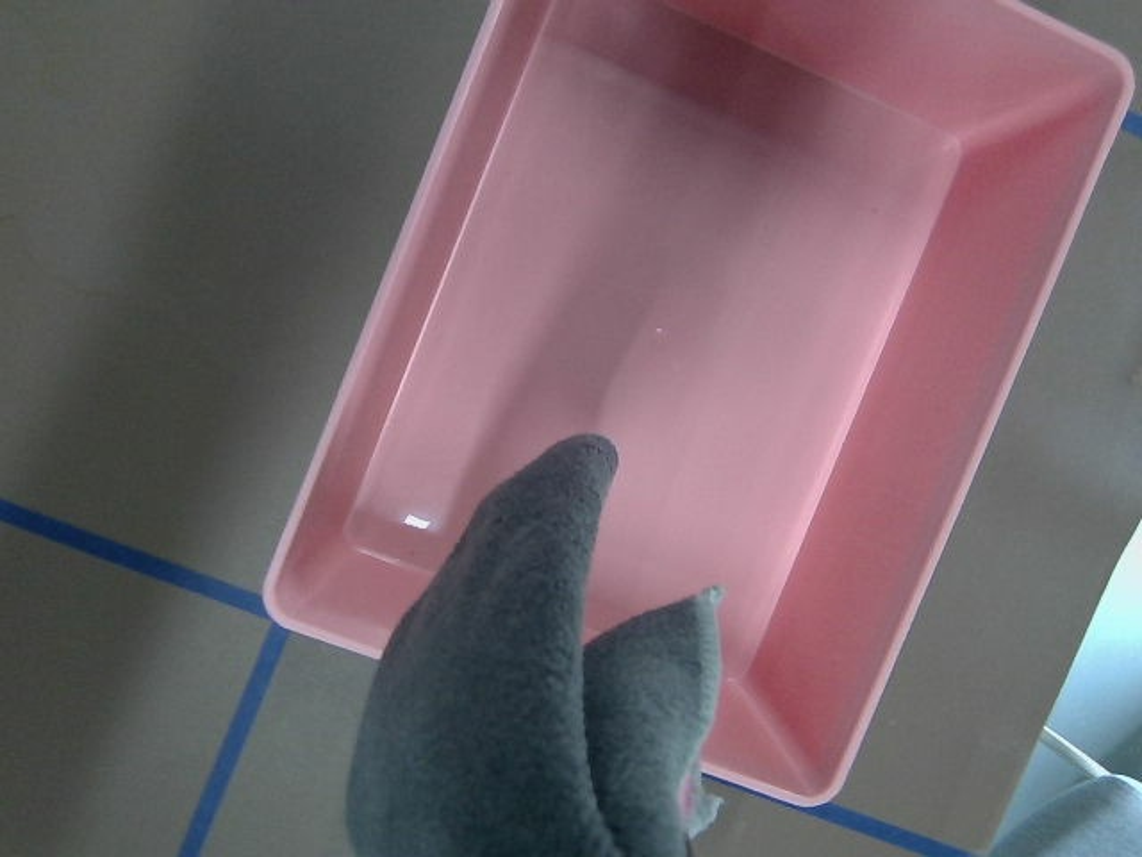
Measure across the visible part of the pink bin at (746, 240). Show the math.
Real span ≈ 24.4 cm
Edge pixels: (409, 218), (983, 445)
Span in pixels = √((983 - 409)² + (445 - 218)²) = 617 px
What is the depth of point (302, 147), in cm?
39.6
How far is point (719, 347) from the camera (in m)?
0.420
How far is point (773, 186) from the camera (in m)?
0.417
